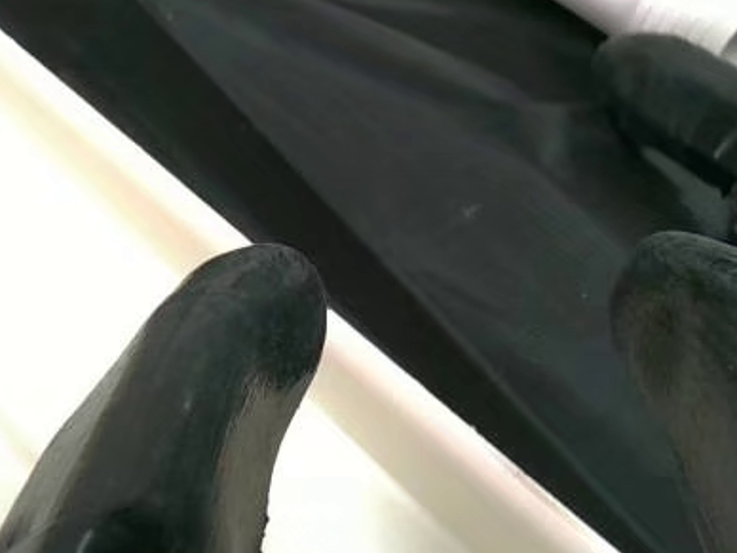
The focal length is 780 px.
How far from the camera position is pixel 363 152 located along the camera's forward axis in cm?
22.0

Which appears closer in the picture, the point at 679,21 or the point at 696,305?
the point at 696,305

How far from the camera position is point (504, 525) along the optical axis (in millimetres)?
140

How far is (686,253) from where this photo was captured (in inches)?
3.36

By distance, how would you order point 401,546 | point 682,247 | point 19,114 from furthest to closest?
point 19,114 > point 401,546 > point 682,247

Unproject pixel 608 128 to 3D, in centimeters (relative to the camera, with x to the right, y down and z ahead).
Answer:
(7.5, -4.6, 23.6)

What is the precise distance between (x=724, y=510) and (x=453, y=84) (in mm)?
189

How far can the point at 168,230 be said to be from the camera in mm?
178

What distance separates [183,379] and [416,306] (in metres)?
0.12

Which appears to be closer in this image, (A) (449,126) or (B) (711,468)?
(B) (711,468)

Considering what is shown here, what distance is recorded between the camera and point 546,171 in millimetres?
222

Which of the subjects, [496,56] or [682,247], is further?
[496,56]

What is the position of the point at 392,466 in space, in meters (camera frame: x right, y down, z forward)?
(0.005, 0.036, 0.151)

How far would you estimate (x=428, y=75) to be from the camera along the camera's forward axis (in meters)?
0.24

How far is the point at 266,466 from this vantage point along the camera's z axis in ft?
0.27

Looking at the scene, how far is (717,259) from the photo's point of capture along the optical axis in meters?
0.08

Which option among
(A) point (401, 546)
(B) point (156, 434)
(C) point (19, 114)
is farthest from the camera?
(C) point (19, 114)

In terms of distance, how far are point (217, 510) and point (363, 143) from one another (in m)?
0.17

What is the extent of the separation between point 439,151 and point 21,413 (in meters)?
0.13

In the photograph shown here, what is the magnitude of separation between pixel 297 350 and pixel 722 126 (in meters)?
0.14

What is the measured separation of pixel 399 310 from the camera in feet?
0.62

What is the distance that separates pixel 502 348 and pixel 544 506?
4.6 cm

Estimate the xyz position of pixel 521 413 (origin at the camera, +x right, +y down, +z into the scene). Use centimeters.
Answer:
(3.3, 2.9, 16.7)
